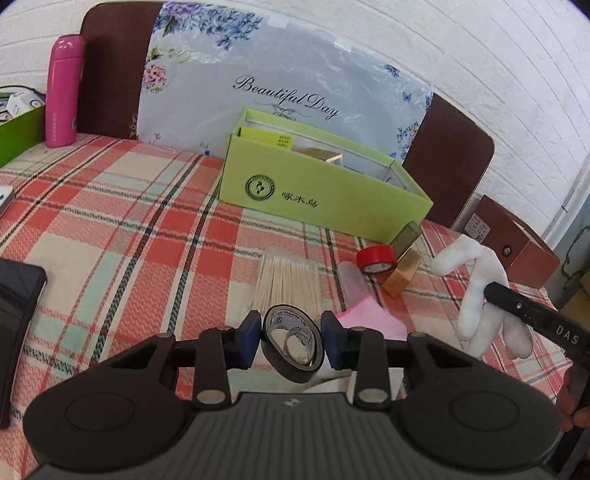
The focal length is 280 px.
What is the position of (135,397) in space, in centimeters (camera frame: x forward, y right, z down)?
(5.5, -4.0, 3.8)

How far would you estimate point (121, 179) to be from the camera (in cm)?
29.2

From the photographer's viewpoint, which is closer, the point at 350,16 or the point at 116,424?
the point at 116,424

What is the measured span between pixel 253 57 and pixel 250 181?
21.3 centimetres

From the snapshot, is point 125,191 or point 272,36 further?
point 272,36

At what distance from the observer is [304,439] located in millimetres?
47

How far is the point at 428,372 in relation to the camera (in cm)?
6.6

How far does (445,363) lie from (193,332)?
0.569ft

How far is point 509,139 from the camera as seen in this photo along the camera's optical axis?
445mm

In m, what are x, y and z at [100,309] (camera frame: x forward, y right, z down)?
(0.170, -0.147, 0.046)

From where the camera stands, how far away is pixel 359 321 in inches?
8.88

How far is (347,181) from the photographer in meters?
0.31

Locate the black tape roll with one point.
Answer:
[292,347]

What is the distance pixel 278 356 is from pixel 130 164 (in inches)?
13.47

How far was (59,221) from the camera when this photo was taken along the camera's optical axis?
20.7 centimetres

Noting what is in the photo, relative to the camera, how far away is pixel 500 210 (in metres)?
0.47

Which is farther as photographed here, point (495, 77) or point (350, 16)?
point (495, 77)

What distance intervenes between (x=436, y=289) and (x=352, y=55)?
0.38 metres
